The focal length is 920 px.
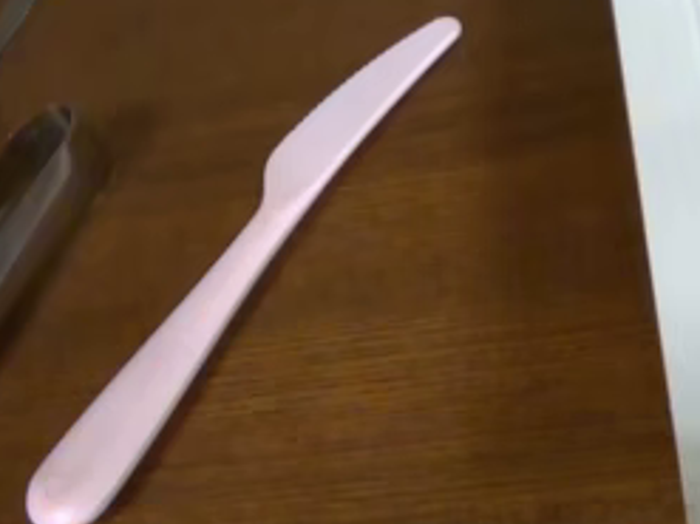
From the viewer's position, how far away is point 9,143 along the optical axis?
0.294 meters

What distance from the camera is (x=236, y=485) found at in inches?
8.80

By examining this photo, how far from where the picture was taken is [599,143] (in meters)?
0.240

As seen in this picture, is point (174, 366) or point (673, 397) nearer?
point (673, 397)

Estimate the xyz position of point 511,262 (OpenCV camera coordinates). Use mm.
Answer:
(41, 0, 230)

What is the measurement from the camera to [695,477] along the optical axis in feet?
0.470

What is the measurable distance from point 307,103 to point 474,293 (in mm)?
90

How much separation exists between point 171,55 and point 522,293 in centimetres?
15.6

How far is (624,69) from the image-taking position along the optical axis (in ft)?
0.607

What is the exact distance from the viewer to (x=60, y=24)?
350mm

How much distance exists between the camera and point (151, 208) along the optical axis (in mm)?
284

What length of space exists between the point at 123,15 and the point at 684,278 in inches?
9.48

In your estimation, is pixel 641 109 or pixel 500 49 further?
pixel 500 49

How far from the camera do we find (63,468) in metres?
0.239

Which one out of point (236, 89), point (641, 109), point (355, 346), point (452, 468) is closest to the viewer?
point (641, 109)

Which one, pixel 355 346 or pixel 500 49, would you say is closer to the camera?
pixel 355 346

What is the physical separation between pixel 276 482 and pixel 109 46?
177 millimetres

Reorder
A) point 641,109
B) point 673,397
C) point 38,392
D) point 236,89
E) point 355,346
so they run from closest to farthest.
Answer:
point 673,397
point 641,109
point 355,346
point 38,392
point 236,89

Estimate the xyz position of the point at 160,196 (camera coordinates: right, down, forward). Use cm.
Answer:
(-5.2, -1.8, 28.6)

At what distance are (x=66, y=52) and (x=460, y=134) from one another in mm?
150

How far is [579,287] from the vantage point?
0.218m

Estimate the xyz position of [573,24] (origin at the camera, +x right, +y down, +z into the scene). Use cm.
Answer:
(6.6, -7.1, 26.7)

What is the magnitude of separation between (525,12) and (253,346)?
12.8 centimetres
